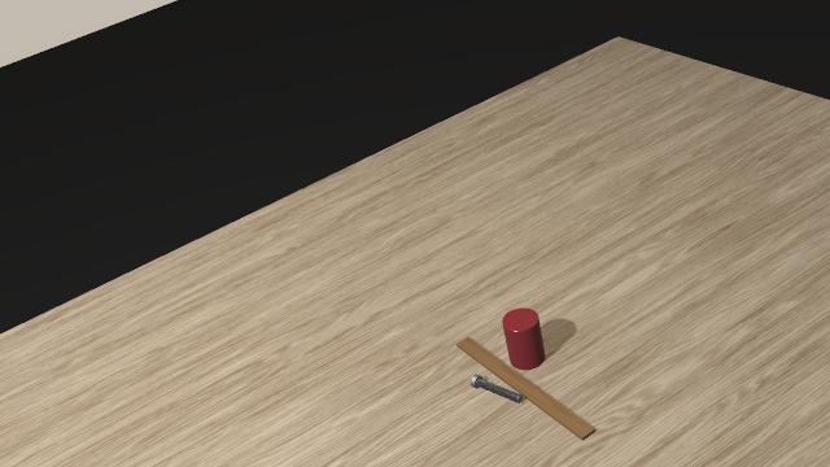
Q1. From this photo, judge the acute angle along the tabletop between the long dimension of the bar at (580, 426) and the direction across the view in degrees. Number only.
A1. 56

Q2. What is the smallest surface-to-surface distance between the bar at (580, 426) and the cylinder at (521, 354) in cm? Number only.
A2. 0.4

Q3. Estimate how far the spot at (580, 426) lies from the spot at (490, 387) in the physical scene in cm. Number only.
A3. 9.4

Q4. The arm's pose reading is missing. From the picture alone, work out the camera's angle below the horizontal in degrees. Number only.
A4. 32

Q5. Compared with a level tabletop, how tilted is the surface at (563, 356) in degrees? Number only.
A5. 0

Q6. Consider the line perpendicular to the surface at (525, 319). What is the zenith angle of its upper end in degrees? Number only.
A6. 0

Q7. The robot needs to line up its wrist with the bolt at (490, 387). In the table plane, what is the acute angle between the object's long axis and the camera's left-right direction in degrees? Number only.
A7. 41

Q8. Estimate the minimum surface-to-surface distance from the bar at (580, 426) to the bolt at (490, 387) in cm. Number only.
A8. 0.5

